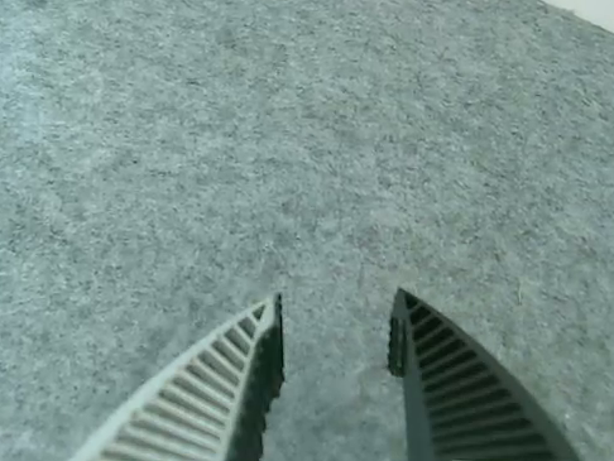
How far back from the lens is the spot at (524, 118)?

Estimated at 31.3 centimetres.

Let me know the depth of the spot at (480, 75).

Maybe 32.8 centimetres.

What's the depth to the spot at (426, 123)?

29.2 centimetres.

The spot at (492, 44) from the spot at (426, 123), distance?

The distance is about 9.8 centimetres.

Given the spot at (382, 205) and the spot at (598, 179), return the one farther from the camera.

The spot at (598, 179) is the farther one.

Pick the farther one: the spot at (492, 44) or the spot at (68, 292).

I think the spot at (492, 44).

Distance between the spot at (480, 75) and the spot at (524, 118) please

3.7 centimetres or so.

